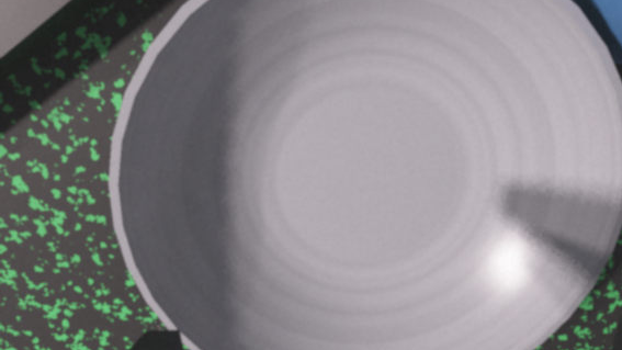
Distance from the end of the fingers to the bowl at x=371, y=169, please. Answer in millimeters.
113 mm
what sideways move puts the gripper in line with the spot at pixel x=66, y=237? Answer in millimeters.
left 137 mm
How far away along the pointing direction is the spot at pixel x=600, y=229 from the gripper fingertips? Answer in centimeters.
8.3 cm
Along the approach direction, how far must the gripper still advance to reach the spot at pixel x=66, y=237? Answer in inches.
4.4 in
